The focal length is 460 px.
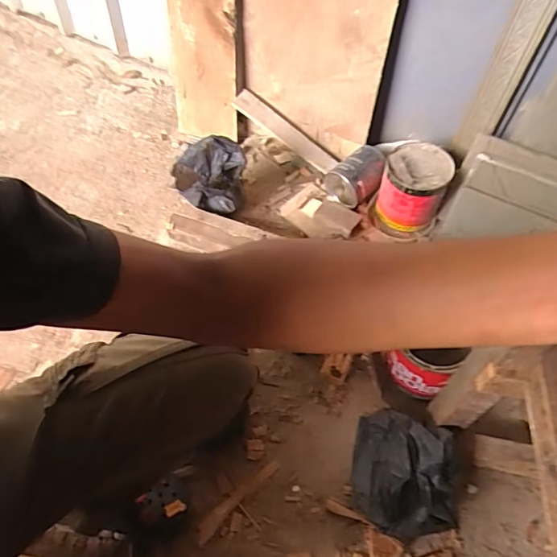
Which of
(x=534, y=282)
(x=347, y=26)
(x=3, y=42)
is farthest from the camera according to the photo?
(x=3, y=42)

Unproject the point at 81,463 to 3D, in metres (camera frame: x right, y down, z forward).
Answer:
(-0.217, 0.203, 0.512)

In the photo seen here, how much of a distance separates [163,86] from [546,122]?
3.627 feet

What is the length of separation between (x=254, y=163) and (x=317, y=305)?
1031 millimetres

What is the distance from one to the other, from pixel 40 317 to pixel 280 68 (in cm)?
106.1

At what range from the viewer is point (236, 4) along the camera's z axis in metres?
1.092

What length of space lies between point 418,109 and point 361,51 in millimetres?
213

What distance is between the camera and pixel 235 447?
33.42 inches

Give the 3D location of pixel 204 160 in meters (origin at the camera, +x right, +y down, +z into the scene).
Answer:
(-0.162, -0.257, 1.014)

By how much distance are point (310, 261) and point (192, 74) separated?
3.489 feet

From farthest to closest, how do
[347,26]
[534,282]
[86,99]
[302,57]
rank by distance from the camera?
[86,99]
[302,57]
[347,26]
[534,282]

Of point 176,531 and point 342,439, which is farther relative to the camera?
point 342,439

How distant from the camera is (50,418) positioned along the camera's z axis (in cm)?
45.5

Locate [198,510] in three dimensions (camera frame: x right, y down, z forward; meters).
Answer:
(-0.136, 0.395, 0.790)

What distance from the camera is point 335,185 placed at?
117.6 cm

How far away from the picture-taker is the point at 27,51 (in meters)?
1.581

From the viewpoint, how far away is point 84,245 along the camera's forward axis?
263 mm

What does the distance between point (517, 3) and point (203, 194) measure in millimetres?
740

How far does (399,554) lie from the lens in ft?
2.519

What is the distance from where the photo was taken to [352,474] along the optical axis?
32.78 inches

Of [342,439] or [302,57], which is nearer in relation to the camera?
[342,439]

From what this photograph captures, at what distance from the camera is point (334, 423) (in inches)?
34.77

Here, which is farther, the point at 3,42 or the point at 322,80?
the point at 3,42
